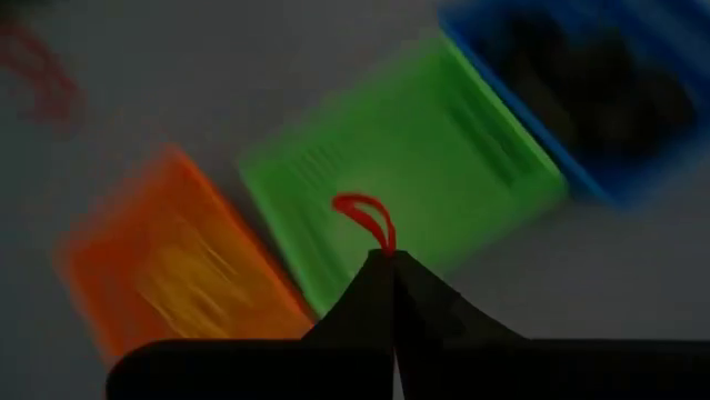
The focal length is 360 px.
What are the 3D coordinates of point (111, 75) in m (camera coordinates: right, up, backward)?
(-0.228, 0.117, -0.340)

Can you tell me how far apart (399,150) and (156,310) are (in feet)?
0.71

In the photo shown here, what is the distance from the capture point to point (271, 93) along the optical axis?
30.3 centimetres

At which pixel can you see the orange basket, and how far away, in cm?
[182,272], 27.8 cm

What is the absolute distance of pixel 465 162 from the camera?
25.6 cm

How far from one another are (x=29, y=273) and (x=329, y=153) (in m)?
0.28

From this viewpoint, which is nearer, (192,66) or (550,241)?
(550,241)

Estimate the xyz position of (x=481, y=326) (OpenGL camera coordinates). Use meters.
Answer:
(0.022, -0.022, -0.062)

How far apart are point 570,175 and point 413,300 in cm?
16.2

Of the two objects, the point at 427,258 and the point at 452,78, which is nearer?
the point at 427,258

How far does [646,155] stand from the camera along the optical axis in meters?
0.20

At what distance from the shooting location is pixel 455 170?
0.26 meters

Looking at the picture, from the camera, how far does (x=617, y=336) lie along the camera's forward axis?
219 millimetres

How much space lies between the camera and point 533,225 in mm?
242

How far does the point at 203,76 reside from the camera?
0.32 meters

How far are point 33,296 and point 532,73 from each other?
419mm

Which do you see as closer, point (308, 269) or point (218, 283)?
point (308, 269)

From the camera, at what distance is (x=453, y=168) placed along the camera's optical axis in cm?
25.7
